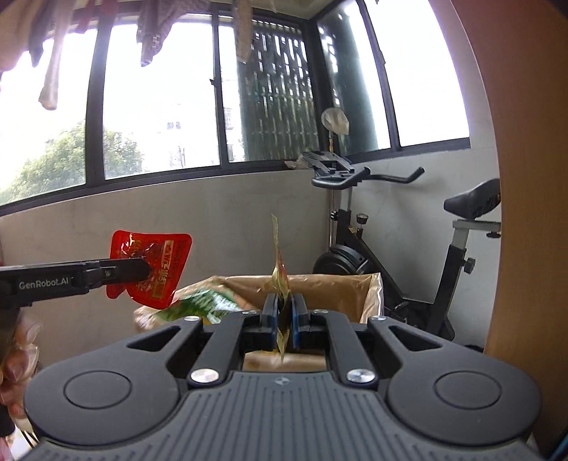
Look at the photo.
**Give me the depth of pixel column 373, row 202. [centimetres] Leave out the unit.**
136.9

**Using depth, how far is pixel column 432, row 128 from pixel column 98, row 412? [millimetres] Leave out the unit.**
1458

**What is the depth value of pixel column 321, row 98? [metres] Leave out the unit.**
1.671

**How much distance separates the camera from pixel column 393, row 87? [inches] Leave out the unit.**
49.1

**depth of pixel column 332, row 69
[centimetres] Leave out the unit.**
165.3

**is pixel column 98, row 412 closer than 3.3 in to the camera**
Yep

